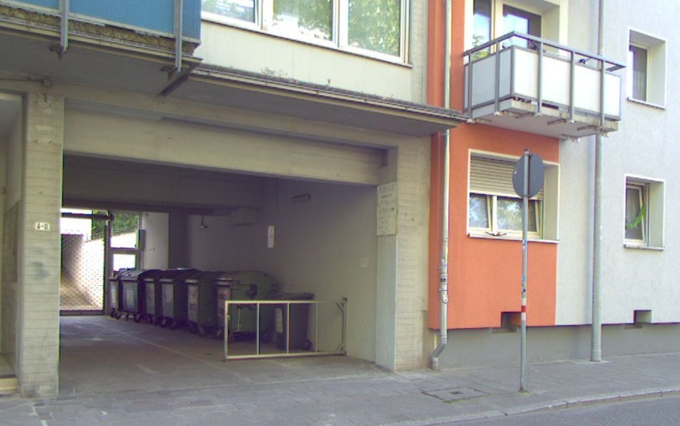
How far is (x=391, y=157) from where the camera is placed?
10260mm

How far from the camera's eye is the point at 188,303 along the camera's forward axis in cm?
1463

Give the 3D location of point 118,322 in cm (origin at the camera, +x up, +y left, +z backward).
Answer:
(-267, 564, -1621)

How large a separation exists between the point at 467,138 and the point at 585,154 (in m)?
2.90

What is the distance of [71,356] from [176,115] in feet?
13.2

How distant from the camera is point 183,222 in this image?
19.1 meters

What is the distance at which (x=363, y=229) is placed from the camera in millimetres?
11113

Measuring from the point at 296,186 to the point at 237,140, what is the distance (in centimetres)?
390

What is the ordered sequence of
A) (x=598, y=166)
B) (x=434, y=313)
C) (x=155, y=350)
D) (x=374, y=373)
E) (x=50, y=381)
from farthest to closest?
(x=598, y=166) → (x=155, y=350) → (x=434, y=313) → (x=374, y=373) → (x=50, y=381)

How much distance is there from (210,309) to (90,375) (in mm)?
6226

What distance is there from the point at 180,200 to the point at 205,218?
3.17 meters

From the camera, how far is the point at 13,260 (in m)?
7.53

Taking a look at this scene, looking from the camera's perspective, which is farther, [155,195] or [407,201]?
[155,195]

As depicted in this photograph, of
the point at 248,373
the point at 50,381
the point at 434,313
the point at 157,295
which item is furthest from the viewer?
the point at 157,295

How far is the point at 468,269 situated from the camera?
1063 centimetres

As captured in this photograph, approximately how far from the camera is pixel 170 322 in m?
15.9

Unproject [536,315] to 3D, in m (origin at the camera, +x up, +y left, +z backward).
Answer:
(-1.73, -3.46, -11.43)

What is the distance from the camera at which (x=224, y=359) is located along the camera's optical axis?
997cm

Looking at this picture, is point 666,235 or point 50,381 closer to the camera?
point 50,381

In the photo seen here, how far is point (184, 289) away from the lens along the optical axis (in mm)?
15513

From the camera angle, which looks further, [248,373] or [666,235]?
[666,235]

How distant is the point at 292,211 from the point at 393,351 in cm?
439

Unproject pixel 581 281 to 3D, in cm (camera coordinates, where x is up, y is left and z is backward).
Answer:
(-121, -446, -1210)
